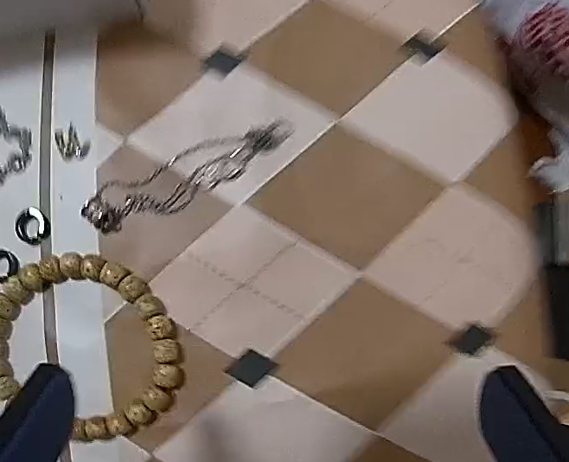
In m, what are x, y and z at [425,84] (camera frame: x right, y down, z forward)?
(0.058, -0.060, 0.210)

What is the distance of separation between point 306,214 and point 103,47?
0.112 meters

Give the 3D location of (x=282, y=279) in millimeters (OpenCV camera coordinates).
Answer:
(-1, 18, 196)

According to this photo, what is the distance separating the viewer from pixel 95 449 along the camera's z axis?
18.3 centimetres

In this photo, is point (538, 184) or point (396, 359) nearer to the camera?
point (396, 359)

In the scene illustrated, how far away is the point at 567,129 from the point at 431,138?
0.541 m

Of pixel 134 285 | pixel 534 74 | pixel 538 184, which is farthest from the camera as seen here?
pixel 538 184

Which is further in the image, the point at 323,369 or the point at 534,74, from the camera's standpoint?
the point at 534,74

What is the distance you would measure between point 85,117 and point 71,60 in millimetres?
29

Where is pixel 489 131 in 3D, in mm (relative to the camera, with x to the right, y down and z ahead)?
(85, -41, 207)

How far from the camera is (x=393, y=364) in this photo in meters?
0.192

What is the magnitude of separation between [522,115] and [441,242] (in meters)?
0.571

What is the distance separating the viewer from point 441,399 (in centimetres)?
19.0

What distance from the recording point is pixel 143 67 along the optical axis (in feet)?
0.681

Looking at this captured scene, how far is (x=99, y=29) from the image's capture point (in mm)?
210

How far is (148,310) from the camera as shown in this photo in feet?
0.611

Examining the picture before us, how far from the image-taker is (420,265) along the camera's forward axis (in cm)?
19.8

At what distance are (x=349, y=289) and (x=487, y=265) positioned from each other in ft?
0.184

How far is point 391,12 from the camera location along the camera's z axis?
21.5cm

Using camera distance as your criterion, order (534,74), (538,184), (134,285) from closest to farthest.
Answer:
1. (134,285)
2. (534,74)
3. (538,184)

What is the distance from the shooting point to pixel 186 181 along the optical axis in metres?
0.201

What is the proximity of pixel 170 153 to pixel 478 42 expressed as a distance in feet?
0.462

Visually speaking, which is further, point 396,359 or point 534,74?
point 534,74
